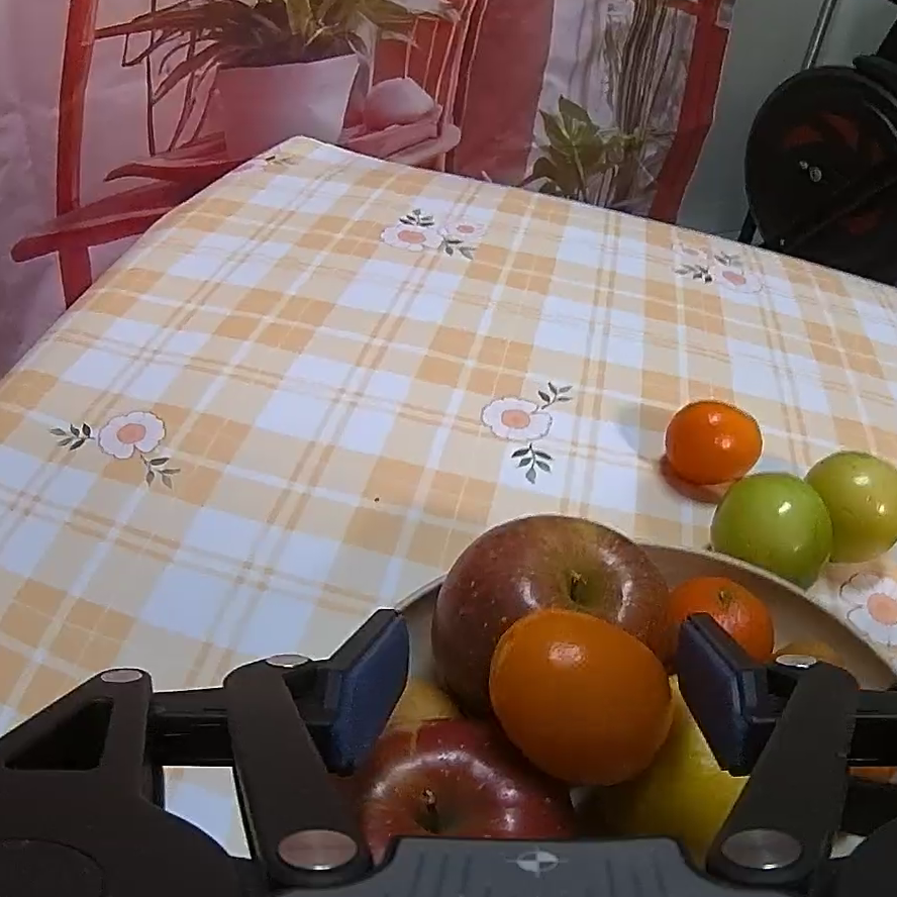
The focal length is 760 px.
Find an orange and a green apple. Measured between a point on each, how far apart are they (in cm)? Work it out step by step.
Orange: at (581, 697), depth ≈ 14.0 cm
Green apple: at (771, 519), depth ≈ 25.3 cm
Gap across the image ≈ 7.6 cm
Depth gap = 25.3 - 14.0 = 11.3 cm
Distance = √(gap across the image² + depth gap²) = √(7.6² + 11.3²) = 13.6 cm
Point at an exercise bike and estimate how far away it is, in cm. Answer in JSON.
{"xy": [850, 150], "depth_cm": 128.9}
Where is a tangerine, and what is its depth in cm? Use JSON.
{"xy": [726, 592], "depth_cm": 22.9}
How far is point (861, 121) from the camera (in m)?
1.24
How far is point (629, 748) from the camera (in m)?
0.14
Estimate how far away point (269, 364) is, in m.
0.33
